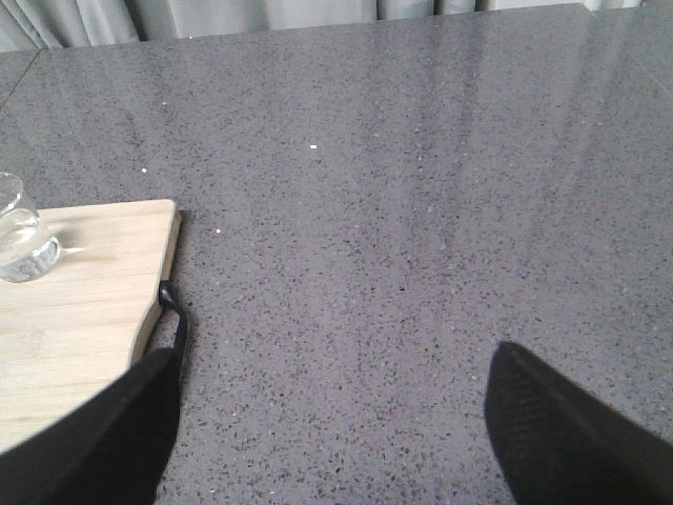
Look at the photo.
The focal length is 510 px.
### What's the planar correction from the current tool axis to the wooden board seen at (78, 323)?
Left 166mm, then down 96mm.

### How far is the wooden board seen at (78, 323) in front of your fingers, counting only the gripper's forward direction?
198mm.

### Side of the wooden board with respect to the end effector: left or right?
Left.

